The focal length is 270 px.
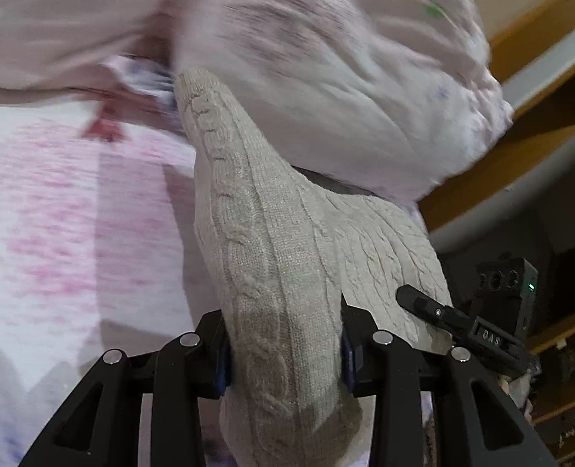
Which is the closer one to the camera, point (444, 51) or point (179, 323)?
point (179, 323)

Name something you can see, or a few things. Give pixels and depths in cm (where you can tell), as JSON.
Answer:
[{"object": "large pale floral pillow", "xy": [331, 71], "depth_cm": 17.6}, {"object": "floral bedsheet", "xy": [52, 222]}, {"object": "beige cable-knit sweater", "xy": [271, 252]}]

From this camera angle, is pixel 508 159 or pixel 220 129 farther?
pixel 508 159

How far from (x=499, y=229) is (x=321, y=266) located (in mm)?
4219

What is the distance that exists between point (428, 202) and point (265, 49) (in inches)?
71.60

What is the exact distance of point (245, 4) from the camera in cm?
12.7

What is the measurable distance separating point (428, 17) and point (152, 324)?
0.318m

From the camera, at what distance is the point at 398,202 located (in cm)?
45.0

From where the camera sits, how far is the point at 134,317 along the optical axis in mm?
125

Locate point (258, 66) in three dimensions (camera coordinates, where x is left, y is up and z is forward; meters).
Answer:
(0.021, 0.120, 0.162)

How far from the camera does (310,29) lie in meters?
0.146

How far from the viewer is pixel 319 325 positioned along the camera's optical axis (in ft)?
0.269

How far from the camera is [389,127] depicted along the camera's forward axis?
234 mm

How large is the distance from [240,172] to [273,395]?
7.9 centimetres

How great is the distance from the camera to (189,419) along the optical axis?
0.048 metres

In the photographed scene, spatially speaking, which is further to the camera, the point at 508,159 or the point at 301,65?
the point at 508,159

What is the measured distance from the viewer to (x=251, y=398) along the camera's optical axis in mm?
76

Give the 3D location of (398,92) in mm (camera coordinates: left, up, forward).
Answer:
(-104, 131, 206)
